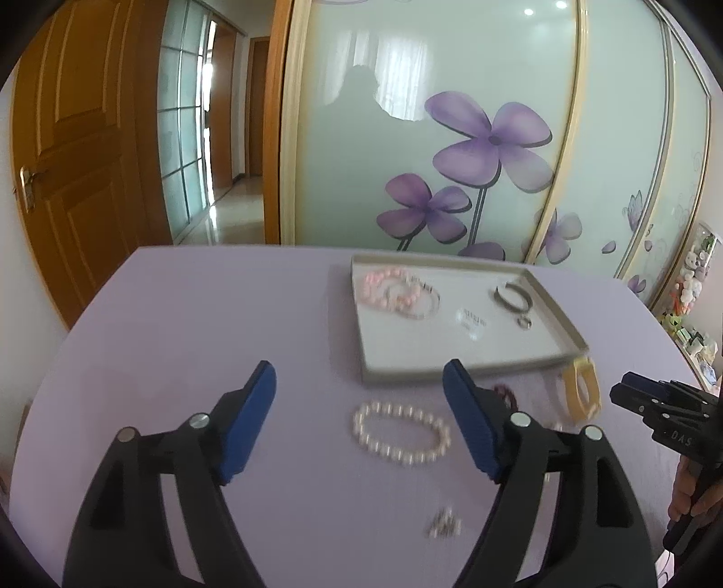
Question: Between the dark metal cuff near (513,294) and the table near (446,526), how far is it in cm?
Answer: I'd say 34.7 centimetres.

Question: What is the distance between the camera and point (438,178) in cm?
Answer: 69.5 centimetres from the camera.

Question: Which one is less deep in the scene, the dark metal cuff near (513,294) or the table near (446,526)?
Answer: That's the table.

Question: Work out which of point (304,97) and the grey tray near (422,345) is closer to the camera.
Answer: Closer: the grey tray near (422,345)

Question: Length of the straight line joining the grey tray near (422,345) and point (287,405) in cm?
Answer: roughly 15.2 centimetres

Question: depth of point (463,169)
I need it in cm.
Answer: 68.0 centimetres, roughly.

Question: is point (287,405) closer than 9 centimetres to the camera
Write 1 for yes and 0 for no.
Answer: 0

